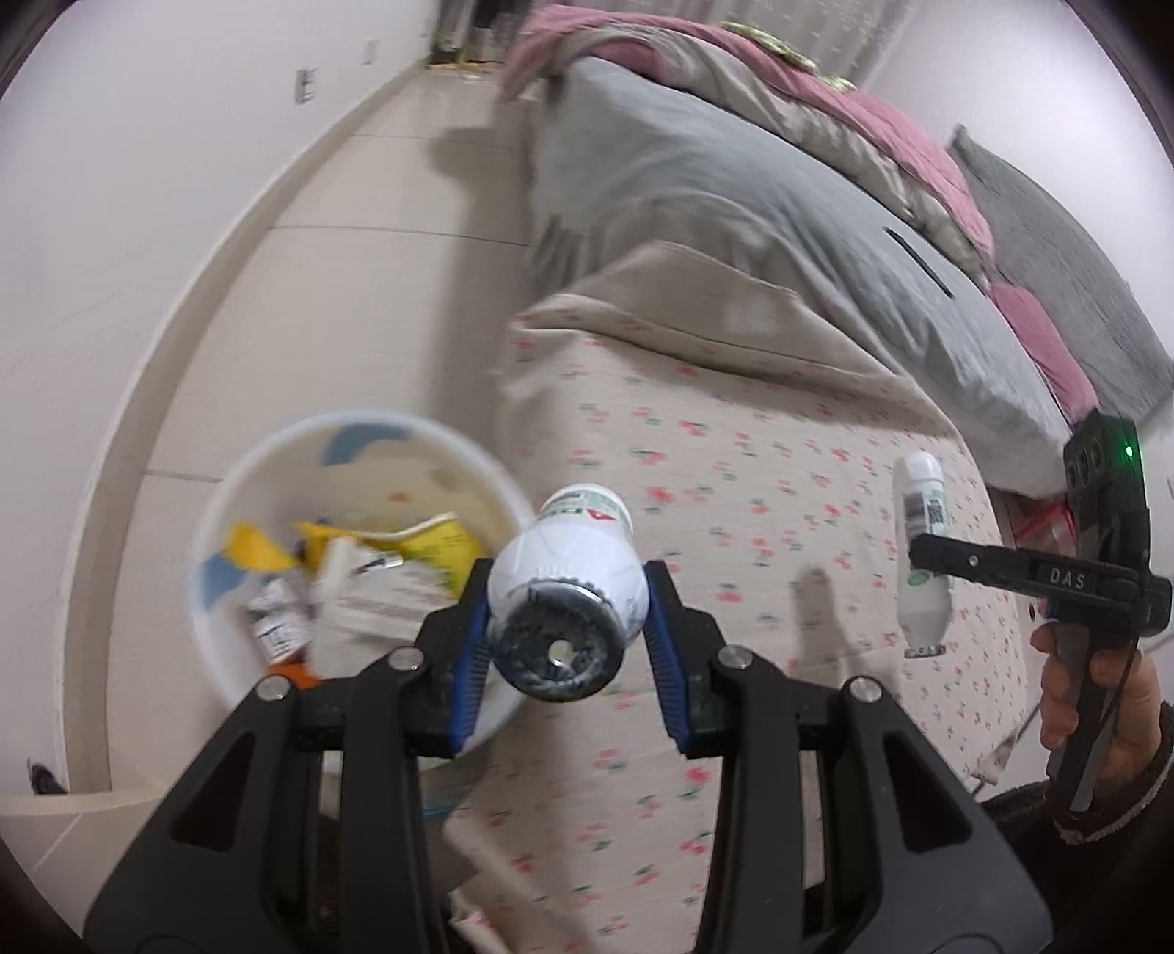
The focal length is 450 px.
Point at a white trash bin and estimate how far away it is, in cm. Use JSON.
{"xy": [241, 500], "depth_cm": 19.3}
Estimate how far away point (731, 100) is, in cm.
69.7
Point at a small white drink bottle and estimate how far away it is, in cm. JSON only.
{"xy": [564, 580], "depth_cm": 9.6}
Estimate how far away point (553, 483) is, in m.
0.241
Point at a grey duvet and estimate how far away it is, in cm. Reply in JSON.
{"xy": [734, 206], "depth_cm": 24.3}
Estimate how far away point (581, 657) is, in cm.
9.3
